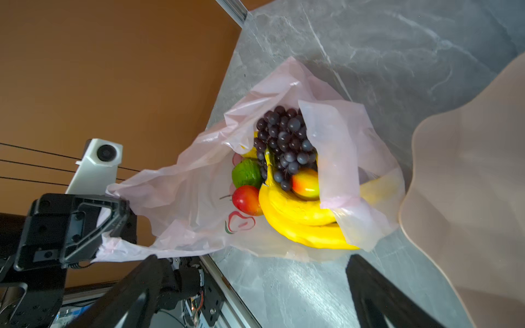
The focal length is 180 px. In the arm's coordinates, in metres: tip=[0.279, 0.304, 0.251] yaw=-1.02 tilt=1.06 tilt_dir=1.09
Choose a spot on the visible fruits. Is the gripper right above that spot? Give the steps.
Visible fruits: at (283, 142)
Going straight down, the gripper lands at: (367, 245)
Error right in the image ~ -0.062 m
Error up in the image ~ 0.134 m
Image right, in the arm's axes = (cos(yaw), sin(yaw)) = (cos(-1.02), sin(-1.02)) = (0.523, -0.852)
Image up, in the arm's axes = (-sin(yaw), cos(yaw)) = (0.852, 0.523)
Move = error right * image right + error up * image up = -0.062 * (0.523, -0.852) + 0.134 * (0.852, 0.523) = (0.082, 0.123) m
Goal = tip + move = (0.279, 0.304) + (0.082, 0.123) = (0.361, 0.427) m
Length of the move = sqrt(0.082**2 + 0.123**2) = 0.148 m
Lined up (within 0.02 m)? 0.148 >= 0.02, so no
